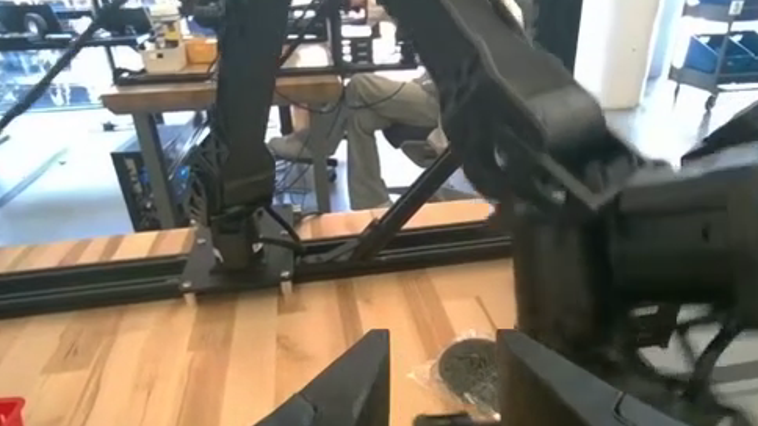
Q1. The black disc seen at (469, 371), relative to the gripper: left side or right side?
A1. right

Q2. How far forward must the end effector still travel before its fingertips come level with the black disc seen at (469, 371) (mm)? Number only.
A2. 294

